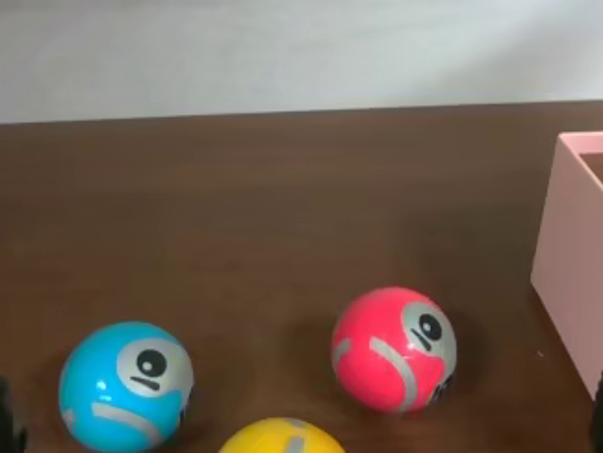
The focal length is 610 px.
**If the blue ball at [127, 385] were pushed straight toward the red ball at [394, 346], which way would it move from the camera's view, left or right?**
right

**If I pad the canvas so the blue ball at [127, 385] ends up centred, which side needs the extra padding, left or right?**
left

